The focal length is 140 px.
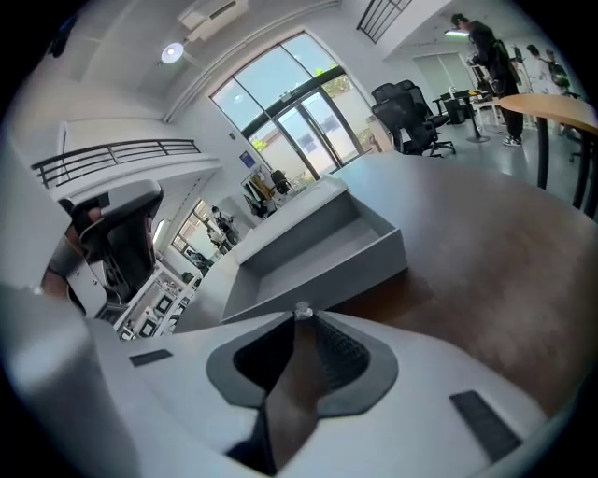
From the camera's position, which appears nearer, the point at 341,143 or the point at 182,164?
the point at 182,164

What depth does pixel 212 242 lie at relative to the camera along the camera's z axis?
15.458 ft

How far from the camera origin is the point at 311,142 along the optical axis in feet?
12.103

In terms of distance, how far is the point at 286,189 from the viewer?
3905mm

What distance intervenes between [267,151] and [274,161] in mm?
352

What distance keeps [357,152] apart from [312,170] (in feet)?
5.050

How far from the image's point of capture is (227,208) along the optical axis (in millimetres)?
3982

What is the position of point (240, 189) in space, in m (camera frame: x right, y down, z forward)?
(-1.942, -1.595, 4.041)

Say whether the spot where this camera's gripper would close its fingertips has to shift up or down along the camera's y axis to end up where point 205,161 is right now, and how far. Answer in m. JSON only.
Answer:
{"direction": "up", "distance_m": 2.196}

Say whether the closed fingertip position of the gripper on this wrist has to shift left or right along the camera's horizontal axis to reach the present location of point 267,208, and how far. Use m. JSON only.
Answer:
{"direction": "left", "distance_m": 1.065}

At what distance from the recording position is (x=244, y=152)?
11.450ft

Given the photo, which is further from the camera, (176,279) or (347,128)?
(347,128)

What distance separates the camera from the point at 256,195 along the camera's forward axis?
3729 mm

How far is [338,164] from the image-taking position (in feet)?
13.253

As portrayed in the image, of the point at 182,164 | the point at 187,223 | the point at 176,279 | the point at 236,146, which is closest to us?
the point at 176,279

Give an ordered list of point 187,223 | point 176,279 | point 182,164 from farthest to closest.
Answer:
1. point 187,223
2. point 182,164
3. point 176,279

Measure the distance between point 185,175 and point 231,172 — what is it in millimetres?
1581

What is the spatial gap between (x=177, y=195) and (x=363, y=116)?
237.88 inches

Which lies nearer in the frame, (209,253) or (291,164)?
(291,164)

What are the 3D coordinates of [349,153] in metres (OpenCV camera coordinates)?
(1.469, -2.722, 3.837)

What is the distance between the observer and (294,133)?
11.602ft

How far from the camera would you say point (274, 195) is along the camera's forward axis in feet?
12.877

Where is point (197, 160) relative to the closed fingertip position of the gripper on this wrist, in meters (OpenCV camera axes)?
(-2.604, -2.065, 2.616)

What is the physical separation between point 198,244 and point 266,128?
5192 millimetres

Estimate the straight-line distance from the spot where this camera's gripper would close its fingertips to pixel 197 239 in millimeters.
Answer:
6680

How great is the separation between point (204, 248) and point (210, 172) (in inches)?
136.25

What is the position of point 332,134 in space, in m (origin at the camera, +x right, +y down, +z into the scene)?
(0.877, -3.161, 3.552)
